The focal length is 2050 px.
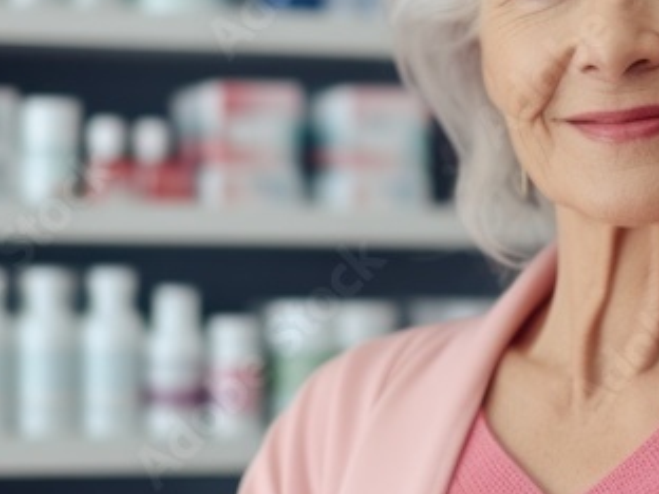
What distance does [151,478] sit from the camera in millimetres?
2933

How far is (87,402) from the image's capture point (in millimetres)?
2545

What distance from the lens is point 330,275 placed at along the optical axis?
3.00 meters

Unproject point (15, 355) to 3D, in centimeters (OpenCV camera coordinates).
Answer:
(-38, 13, 255)

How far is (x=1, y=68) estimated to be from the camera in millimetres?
2826

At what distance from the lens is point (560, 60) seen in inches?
45.7

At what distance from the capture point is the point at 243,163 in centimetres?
258

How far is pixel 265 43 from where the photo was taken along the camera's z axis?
2.56 metres

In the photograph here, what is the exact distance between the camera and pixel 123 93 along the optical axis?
114 inches

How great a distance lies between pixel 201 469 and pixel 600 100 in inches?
58.4

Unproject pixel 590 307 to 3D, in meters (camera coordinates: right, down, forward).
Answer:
(0.16, 0.04, 1.26)

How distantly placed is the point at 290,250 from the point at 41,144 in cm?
55

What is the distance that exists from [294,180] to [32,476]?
24.3 inches

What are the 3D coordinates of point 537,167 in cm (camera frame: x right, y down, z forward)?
(12, -5, 120)

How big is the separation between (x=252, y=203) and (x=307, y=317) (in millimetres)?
160

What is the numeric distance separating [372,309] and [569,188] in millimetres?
1442

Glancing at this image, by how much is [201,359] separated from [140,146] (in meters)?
0.28

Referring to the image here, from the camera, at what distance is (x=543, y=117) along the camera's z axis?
1183 mm
